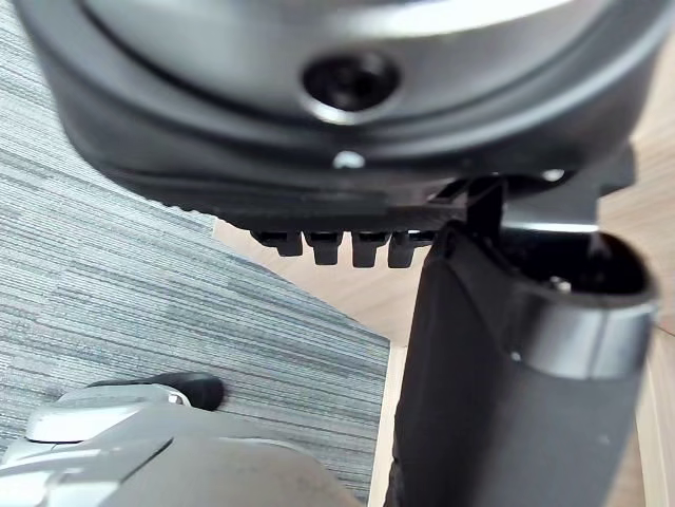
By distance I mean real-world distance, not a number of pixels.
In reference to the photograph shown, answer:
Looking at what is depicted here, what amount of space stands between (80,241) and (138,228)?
0.086m

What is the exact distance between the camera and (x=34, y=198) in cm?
51.3

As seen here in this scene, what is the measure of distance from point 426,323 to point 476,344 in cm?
2.2

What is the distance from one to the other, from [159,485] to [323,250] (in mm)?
99

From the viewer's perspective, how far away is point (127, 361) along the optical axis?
1.710 feet

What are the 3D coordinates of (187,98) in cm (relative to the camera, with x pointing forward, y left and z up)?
(4.5, 2.4, 2.5)

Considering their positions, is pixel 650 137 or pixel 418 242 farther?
pixel 650 137

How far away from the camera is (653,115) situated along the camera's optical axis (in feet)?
0.505

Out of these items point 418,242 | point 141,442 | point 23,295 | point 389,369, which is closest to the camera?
point 418,242

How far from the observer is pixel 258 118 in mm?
46

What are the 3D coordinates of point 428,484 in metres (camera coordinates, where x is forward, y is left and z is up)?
(0.061, -0.015, -0.040)

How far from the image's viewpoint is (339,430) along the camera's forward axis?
645mm

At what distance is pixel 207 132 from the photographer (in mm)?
48

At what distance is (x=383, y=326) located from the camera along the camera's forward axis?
68.0 centimetres

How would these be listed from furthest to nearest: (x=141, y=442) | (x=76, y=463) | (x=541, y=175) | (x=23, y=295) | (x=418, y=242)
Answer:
(x=23, y=295) > (x=141, y=442) > (x=76, y=463) > (x=418, y=242) > (x=541, y=175)

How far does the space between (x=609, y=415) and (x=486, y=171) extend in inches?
1.47

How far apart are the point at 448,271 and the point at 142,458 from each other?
151mm

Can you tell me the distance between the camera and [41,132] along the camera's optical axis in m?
0.536

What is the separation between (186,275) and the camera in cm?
58.6

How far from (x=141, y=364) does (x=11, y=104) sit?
503 millimetres

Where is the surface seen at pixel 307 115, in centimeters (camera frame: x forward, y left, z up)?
(4.5, 0.6, 2.2)

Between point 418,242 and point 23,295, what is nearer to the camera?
point 418,242
